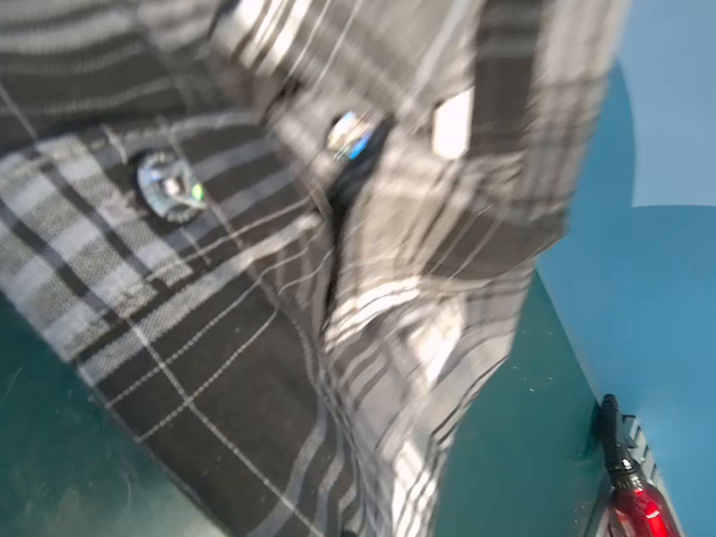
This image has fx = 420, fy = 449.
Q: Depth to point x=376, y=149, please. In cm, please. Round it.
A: 13
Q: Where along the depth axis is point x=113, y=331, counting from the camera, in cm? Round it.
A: 7
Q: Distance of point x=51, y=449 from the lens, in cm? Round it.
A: 16
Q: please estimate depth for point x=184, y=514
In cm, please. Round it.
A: 19
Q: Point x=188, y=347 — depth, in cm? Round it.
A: 8
